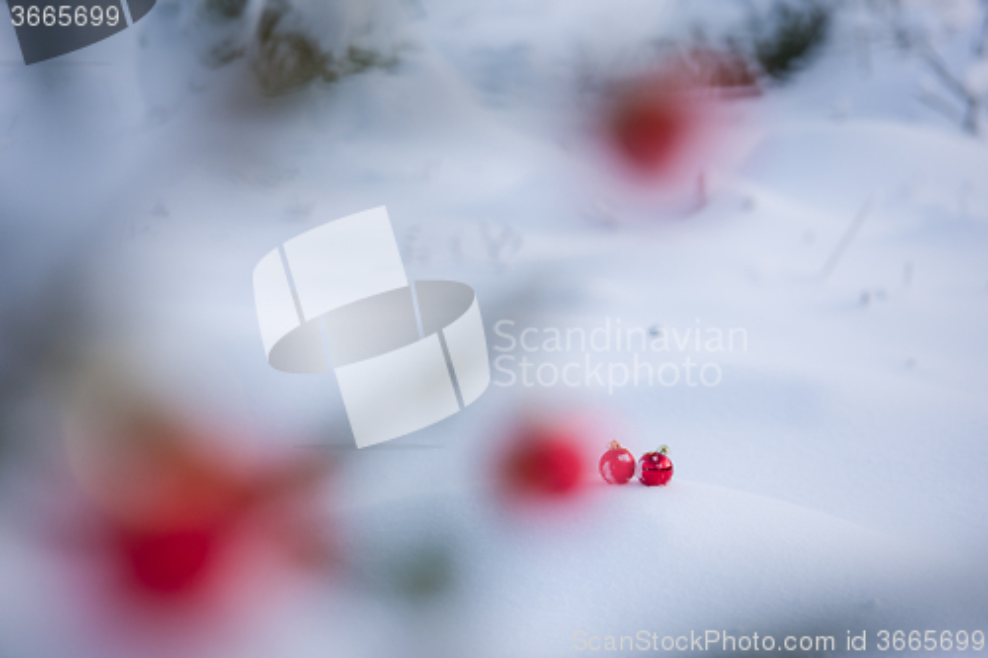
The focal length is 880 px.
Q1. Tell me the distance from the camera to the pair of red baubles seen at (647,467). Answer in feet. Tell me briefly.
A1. Roughly 5.0 feet from the viewpoint.

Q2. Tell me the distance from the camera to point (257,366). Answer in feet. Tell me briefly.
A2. Roughly 5.8 feet from the viewpoint.

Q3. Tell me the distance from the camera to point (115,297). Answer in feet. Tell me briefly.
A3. Roughly 5.9 feet from the viewpoint.

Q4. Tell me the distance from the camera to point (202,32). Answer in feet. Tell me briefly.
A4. Roughly 6.1 feet from the viewpoint.

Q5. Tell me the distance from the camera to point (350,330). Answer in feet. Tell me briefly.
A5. Roughly 5.8 feet from the viewpoint.

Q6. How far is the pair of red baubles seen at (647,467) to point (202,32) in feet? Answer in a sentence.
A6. I get 4.2 feet.

